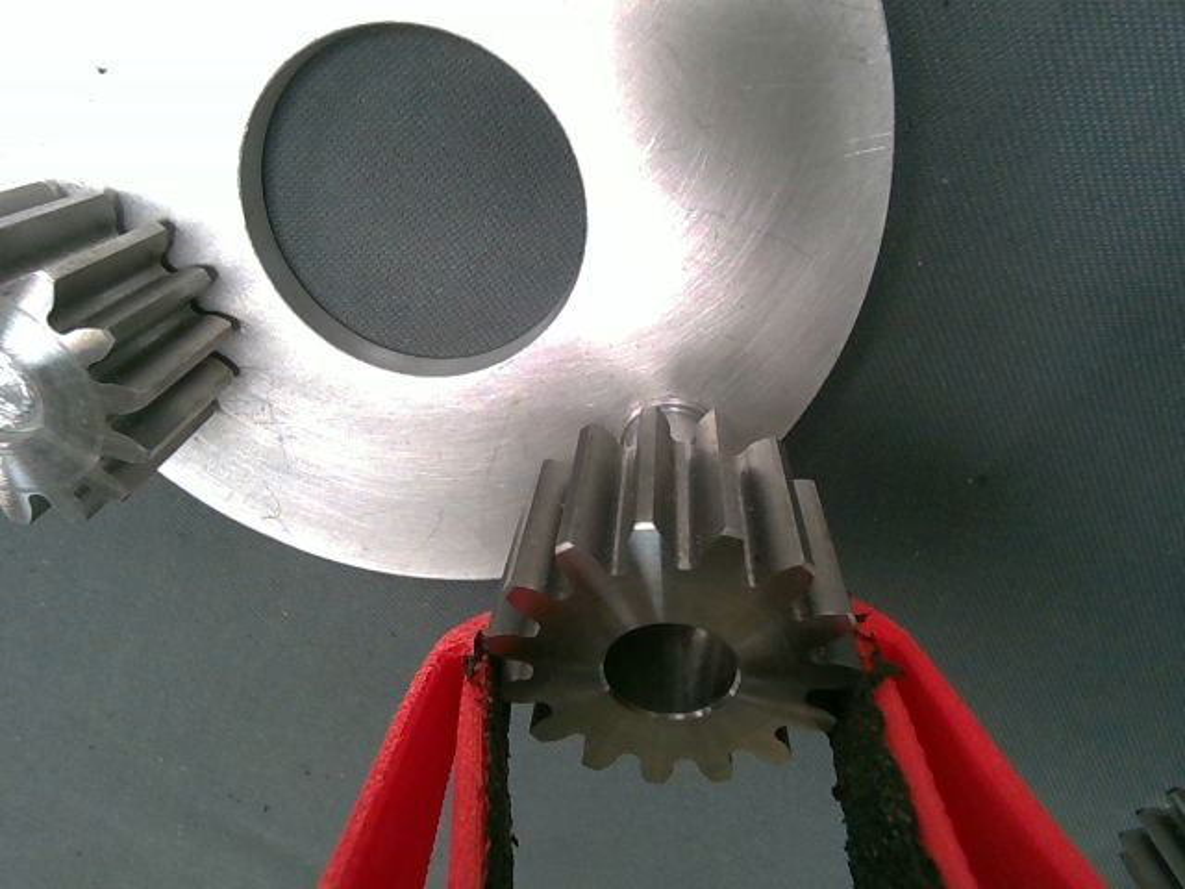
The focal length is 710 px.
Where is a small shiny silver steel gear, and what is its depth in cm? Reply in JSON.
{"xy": [113, 371], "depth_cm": 8.9}
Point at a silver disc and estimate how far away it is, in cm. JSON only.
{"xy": [726, 121], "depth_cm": 9.6}
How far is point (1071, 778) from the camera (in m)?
0.174
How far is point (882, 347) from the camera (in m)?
0.118
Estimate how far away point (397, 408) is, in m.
0.118
